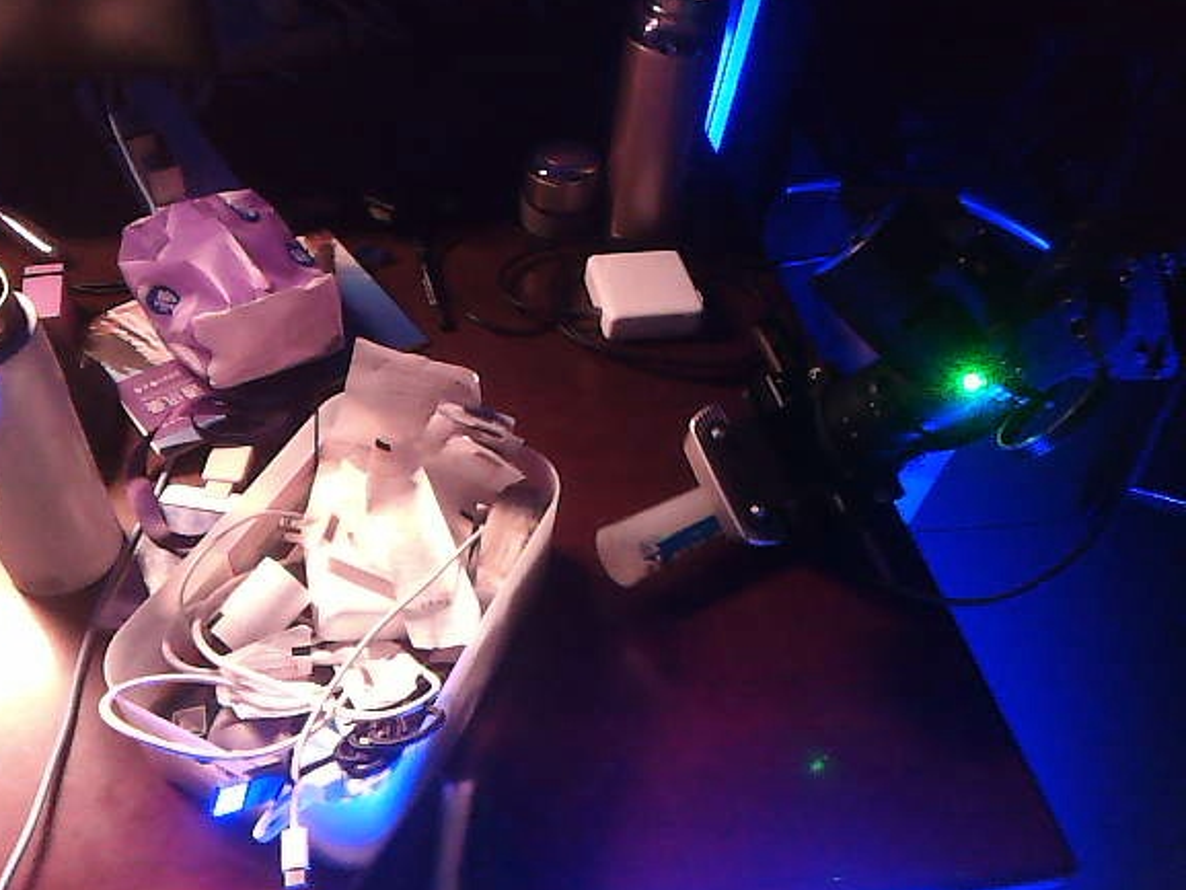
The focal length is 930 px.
- Before I do anything, I need to know how wide the purple bag is.
- around 12.1 centimeters
- In this picture, how far from the camera is the purple bag?
- around 60.3 centimeters
